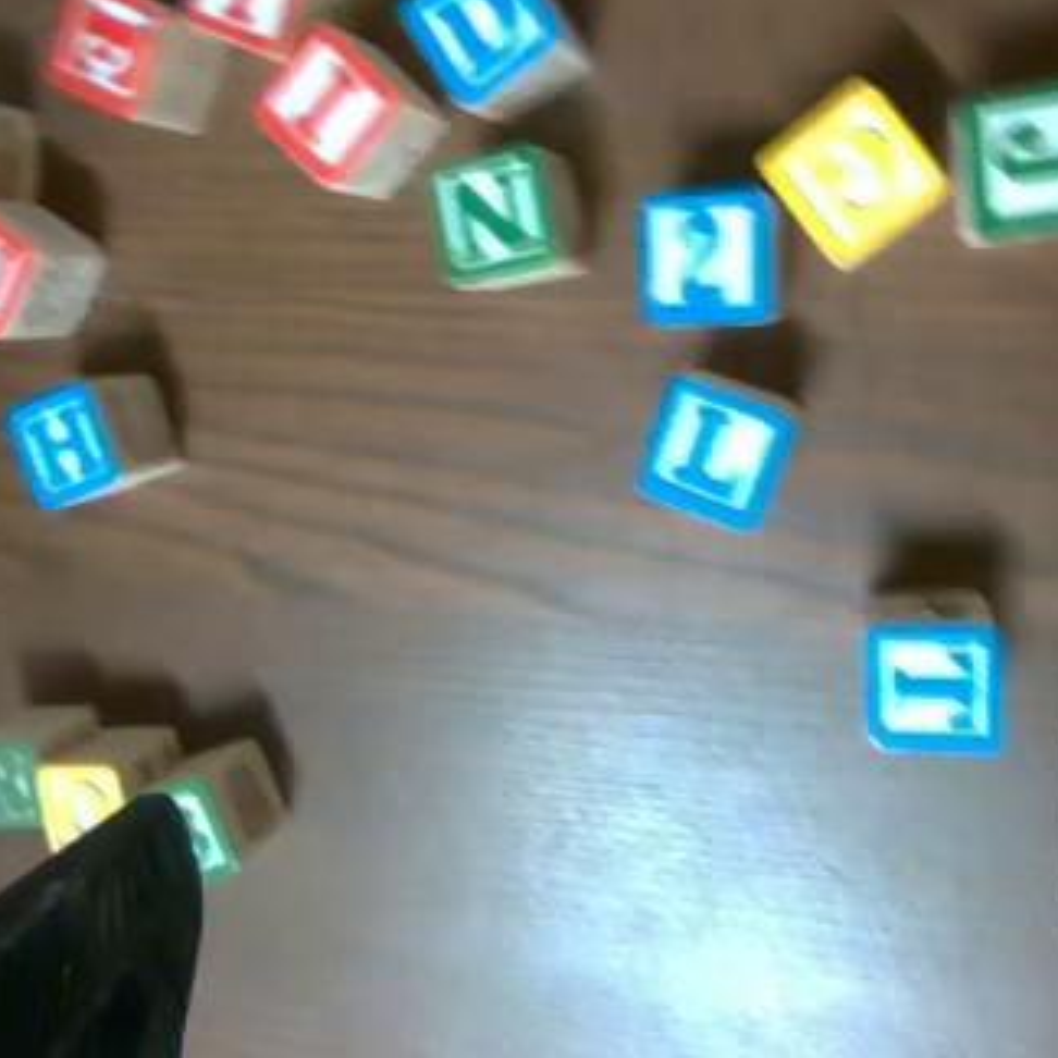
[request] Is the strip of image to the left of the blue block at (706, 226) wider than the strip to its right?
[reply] Yes.
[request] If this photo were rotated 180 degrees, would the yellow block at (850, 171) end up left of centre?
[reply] Yes.
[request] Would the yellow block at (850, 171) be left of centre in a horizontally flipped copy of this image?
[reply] Yes.
